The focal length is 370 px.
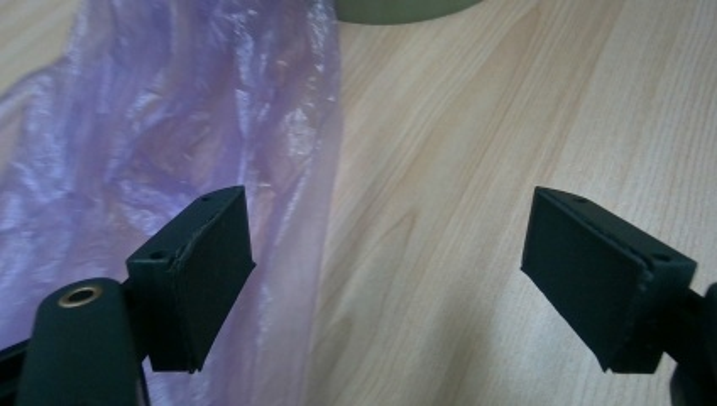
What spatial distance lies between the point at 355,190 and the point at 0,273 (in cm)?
15.5

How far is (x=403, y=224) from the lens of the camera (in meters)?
0.15

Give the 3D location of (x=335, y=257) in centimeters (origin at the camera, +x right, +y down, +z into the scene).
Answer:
(-0.9, 2.2, 14.5)

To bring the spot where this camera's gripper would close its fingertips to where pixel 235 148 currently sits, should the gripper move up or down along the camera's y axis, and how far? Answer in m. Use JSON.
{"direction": "up", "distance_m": 0.034}

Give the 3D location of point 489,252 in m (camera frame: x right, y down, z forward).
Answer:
(0.050, 0.019, 0.140)

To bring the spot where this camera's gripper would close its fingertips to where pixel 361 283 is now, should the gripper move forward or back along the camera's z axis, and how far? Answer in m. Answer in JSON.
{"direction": "forward", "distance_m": 0.026}

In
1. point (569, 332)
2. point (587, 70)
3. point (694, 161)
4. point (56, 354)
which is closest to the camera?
point (56, 354)

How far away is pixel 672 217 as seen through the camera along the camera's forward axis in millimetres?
139

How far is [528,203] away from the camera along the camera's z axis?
148 millimetres

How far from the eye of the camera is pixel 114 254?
0.15 metres

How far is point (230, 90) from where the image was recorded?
191mm

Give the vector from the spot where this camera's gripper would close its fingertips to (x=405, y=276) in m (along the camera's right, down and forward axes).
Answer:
(0.008, 0.020, 0.025)

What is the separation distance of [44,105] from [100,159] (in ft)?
0.21

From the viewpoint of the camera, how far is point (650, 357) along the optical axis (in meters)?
0.07

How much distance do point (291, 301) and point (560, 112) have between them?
145 millimetres

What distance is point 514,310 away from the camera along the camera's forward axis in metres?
0.13

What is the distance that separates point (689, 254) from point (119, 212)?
0.23 meters

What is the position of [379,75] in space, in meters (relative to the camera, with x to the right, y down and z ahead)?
(0.011, -0.066, 0.189)

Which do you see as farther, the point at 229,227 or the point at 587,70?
the point at 587,70

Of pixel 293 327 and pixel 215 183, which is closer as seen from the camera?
pixel 293 327

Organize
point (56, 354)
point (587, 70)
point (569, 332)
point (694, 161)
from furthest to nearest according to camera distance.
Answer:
point (587, 70) > point (694, 161) > point (569, 332) > point (56, 354)

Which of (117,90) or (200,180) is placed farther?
(117,90)

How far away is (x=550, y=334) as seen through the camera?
124mm

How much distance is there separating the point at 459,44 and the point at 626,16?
91 mm

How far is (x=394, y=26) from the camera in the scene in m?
0.21

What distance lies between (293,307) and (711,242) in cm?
15.6

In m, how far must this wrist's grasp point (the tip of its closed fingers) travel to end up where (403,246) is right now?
0.03
